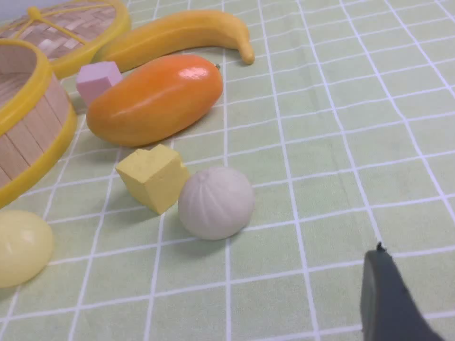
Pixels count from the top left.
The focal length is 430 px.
The direct distance between the pleated bun at pixel (215, 202) and the yellow bun at pixel (9, 248) works out to 0.136 meters.
The real width of the pleated bun at pixel (215, 202) is roughly 0.050 meters.
The distance from the camera to the yellow bun at pixel (9, 248) comes out to 0.276 meters.
The distance from the camera to the pleated bun at pixel (215, 202) comes out to 0.269 meters.
